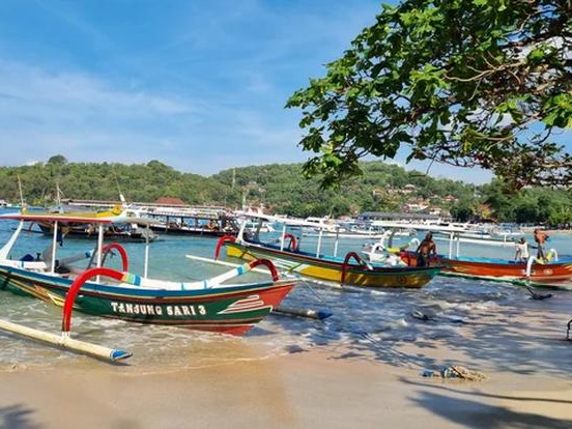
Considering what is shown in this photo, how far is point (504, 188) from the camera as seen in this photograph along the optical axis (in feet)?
32.3

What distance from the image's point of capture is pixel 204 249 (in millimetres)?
37956

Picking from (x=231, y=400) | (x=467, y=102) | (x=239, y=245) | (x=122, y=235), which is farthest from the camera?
(x=122, y=235)

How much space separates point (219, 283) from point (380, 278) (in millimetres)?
9230

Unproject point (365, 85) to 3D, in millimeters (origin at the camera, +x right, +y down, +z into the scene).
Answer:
(890, -1454, 6262)

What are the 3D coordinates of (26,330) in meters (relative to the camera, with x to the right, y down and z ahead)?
(-4.44, 1.97, 9.21)

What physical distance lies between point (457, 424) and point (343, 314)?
815 cm

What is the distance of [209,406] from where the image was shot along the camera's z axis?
21.2 feet

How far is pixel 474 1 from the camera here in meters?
4.86

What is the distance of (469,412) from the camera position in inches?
242

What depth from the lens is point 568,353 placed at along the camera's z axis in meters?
9.30

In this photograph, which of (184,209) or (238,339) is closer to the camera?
(238,339)

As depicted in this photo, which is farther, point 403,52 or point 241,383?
point 241,383

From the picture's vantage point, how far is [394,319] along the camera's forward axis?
13291 mm

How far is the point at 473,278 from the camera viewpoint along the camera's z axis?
72.5ft

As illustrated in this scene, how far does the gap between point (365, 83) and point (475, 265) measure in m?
17.7

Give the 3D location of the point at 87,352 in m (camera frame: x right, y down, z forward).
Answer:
(-3.03, 2.12, 8.29)

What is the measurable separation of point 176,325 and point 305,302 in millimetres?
5853

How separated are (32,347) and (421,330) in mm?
7678

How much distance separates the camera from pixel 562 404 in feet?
21.0

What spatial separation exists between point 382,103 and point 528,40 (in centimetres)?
154

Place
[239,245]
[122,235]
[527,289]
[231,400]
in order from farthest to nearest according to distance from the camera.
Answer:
[122,235], [239,245], [527,289], [231,400]

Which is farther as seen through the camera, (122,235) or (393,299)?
(122,235)
